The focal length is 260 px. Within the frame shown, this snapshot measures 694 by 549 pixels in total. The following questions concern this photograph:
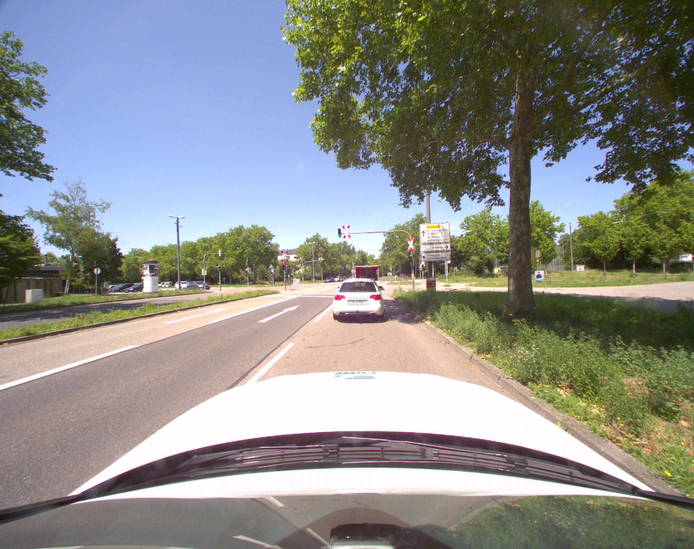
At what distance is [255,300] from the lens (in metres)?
17.6

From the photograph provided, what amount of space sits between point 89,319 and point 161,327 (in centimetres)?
342

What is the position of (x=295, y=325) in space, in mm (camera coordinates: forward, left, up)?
(7890, 1706, -1579)

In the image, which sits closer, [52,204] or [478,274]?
[52,204]

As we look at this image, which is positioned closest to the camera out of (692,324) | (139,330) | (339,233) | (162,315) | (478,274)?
(692,324)

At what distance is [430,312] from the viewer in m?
8.21

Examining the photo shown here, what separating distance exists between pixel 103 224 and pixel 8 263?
12.1m

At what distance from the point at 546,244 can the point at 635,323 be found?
39.6 meters

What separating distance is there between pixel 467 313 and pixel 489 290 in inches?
548

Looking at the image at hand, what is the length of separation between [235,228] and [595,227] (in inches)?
3342

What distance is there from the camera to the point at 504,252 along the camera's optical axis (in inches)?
2261

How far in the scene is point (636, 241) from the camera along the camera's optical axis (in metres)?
28.0

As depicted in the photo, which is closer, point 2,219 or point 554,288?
point 2,219

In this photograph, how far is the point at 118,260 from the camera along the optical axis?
1440 inches

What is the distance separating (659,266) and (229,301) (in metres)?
81.2

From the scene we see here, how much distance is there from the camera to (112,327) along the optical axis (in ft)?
27.6

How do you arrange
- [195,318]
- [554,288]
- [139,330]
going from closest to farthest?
[139,330], [195,318], [554,288]

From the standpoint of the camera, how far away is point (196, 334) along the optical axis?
6.99 meters

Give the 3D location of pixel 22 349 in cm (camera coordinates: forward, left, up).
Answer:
(593, 753, -171)

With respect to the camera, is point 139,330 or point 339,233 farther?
point 339,233

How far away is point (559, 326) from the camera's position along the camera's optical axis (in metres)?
5.81

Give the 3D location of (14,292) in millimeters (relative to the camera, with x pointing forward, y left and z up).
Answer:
(25861, 33578, -1884)

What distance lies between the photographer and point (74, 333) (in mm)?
7590
